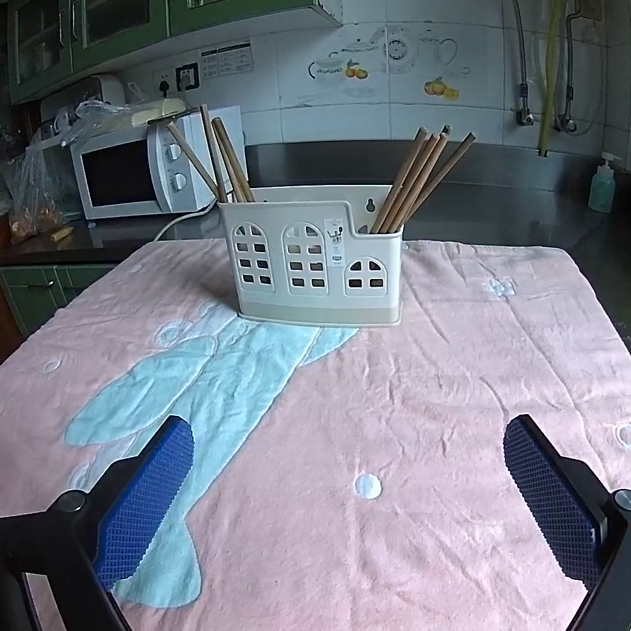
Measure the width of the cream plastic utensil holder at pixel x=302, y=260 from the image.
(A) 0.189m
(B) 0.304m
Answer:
(A) 0.189m
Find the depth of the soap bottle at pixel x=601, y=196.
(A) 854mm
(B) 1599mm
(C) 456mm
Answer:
(A) 854mm
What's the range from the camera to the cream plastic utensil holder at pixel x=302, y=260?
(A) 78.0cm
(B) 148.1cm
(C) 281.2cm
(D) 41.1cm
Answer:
(D) 41.1cm
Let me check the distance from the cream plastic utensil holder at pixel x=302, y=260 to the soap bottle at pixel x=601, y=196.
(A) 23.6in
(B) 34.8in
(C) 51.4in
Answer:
(B) 34.8in
